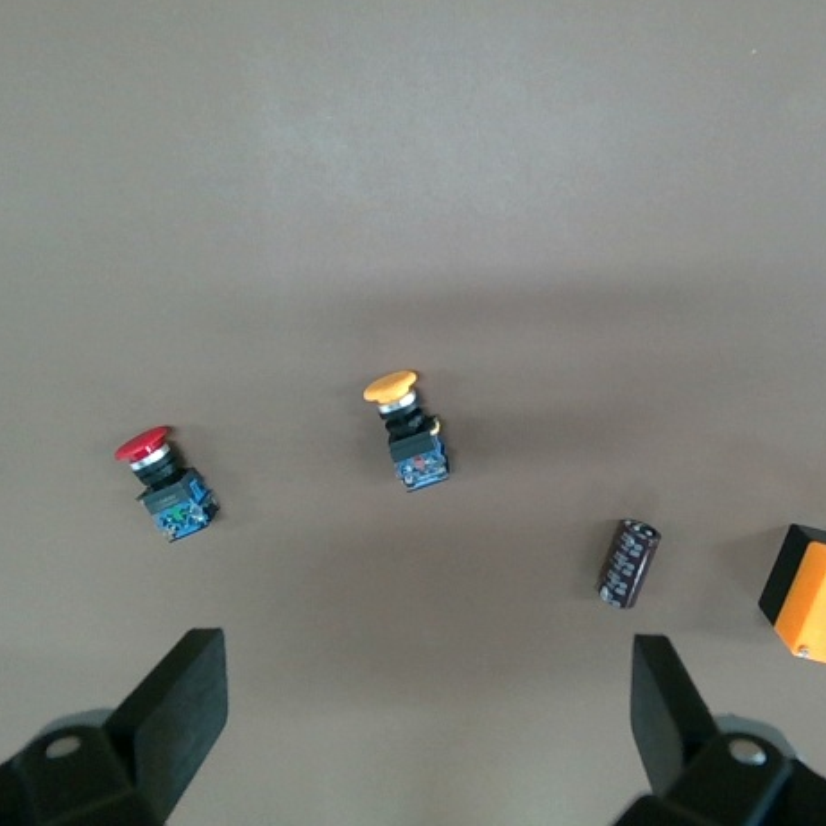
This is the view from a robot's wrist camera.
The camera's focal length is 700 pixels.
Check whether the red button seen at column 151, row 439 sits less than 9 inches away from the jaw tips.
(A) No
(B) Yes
A

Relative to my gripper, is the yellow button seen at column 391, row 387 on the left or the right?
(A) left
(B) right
A

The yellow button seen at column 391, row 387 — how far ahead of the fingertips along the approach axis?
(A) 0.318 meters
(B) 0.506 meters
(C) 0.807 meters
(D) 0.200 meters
A

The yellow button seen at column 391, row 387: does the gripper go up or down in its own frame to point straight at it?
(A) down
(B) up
B

